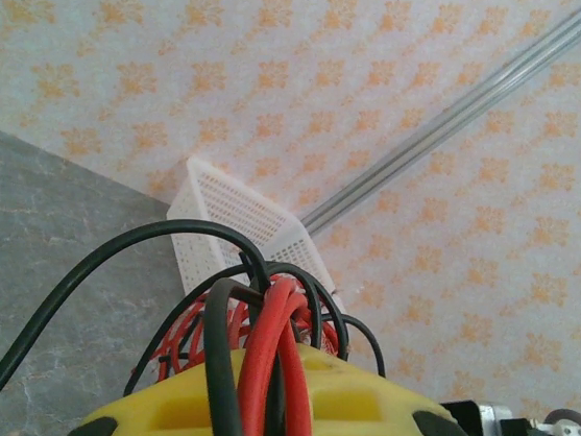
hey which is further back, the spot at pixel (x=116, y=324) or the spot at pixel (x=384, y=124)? The spot at pixel (x=384, y=124).
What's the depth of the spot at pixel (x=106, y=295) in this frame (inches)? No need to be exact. 19 inches.
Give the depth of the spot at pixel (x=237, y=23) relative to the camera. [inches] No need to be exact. 20 inches.
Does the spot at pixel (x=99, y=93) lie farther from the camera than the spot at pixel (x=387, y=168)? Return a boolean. False
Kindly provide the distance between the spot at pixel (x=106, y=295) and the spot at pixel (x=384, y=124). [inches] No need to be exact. 22 inches.
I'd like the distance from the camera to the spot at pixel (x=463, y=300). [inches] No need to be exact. 28 inches.
